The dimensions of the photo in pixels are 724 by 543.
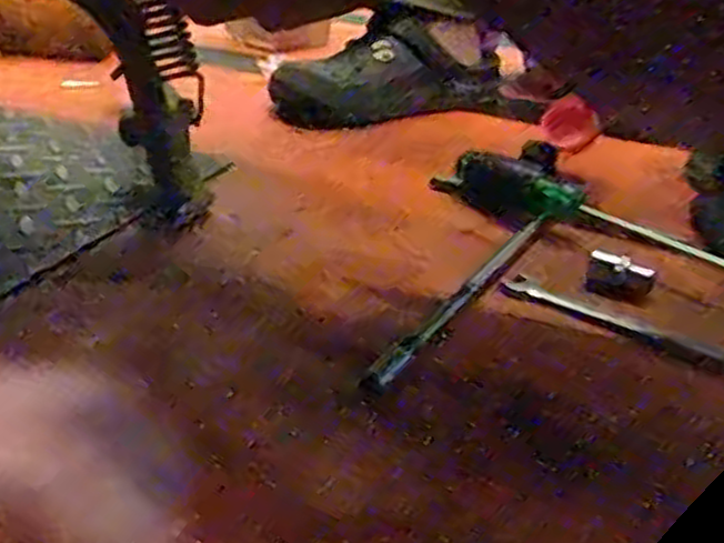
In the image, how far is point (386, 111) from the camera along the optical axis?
2.658 ft

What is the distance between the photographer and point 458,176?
2.205ft

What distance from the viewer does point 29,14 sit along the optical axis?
932 millimetres

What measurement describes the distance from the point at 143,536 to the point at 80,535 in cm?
1.6

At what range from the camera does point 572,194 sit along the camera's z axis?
616mm

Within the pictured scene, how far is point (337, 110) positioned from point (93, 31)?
0.952 feet

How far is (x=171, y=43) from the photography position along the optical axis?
1.907 ft

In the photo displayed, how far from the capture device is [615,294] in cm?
53.9

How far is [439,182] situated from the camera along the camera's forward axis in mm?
679

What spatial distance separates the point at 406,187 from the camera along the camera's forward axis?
0.676 meters

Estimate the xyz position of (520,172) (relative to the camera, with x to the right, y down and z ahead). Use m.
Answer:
(0.116, -0.073, 0.641)

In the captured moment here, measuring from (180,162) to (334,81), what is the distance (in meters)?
0.259

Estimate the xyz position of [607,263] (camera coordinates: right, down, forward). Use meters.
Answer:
(0.156, -0.005, 0.554)

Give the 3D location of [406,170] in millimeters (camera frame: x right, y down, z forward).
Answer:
(37, -82, 706)

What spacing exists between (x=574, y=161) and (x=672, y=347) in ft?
1.072

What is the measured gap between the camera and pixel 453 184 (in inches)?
26.56
